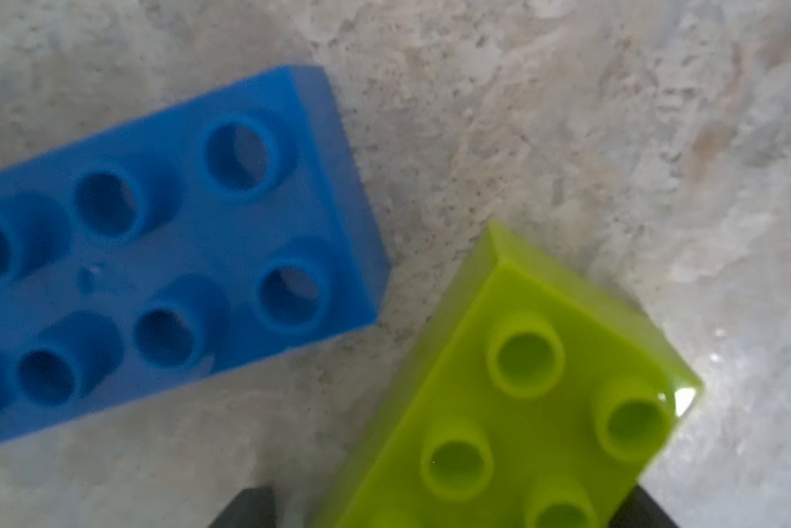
Question: How should the TCP move vertically in its camera image, up or down, to point straight at the blue brick at pixel (111, 258)?
Answer: up

Question: You're trying to reach the blue brick at pixel (111, 258). Move left or right?
Answer: left

Question: Does the lime brick at pixel (486, 460) lie closer than 2.4 in to the tips of the claw? Reply YES or NO.
Answer: YES

